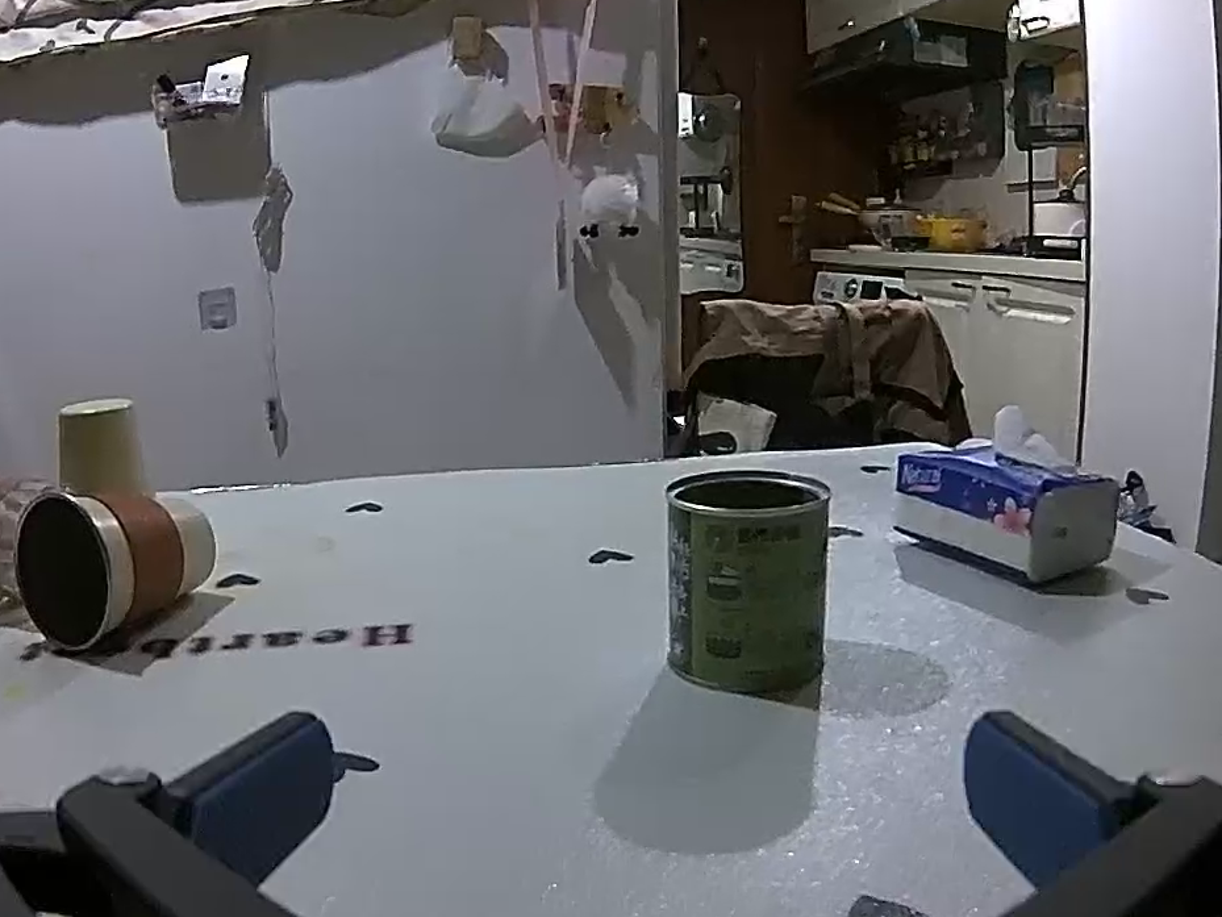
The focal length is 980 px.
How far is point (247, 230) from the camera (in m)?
1.311
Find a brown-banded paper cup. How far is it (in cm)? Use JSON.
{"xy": [97, 565], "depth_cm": 45.0}
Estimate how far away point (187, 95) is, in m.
1.212
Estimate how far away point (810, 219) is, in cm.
361.0
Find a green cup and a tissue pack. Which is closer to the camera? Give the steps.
Green cup: pixel (749, 536), depth ≈ 41.5 cm
Tissue pack: pixel (1018, 517), depth ≈ 53.7 cm
Comparison: 41.5 < 53.7
Closer to the camera: green cup
